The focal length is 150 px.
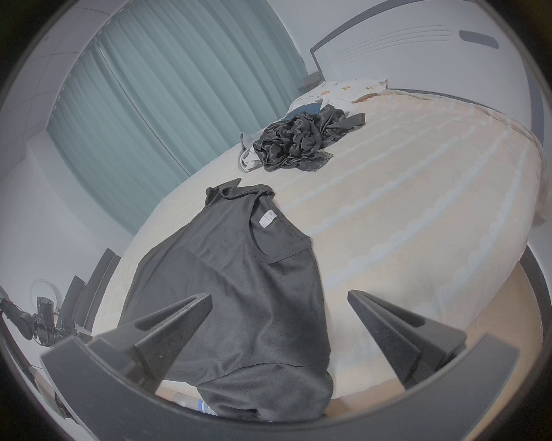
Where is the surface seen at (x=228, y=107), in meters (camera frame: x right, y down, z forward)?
(-0.477, -1.139, 1.234)

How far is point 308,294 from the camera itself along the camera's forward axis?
14.8 centimetres

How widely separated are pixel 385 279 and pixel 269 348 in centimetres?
13.4

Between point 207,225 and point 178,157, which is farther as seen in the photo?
point 178,157

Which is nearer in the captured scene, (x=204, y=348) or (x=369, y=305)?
(x=369, y=305)

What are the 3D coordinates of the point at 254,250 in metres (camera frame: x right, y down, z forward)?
(-0.033, 0.047, 0.230)

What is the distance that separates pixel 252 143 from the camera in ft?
1.510

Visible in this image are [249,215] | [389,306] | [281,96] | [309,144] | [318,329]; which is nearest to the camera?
[389,306]

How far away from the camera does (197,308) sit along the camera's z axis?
0.236 ft

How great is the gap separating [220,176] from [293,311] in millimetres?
667

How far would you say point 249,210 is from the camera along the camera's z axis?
12.47 inches

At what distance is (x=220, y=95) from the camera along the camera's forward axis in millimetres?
1142

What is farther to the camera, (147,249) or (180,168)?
(180,168)

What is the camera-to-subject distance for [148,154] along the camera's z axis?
1315mm

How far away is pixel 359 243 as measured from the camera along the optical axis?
0.163m

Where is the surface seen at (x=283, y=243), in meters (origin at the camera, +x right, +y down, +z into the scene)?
(0.011, 0.033, 0.215)

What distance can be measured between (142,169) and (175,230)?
1696 millimetres

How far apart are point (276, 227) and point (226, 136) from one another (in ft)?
5.168

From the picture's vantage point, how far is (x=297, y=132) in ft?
1.275

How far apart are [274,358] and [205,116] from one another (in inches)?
70.60

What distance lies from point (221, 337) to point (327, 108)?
0.564 meters

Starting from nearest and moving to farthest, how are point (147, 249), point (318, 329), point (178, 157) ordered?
1. point (318, 329)
2. point (147, 249)
3. point (178, 157)

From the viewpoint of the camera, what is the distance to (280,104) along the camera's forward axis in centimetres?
132.7
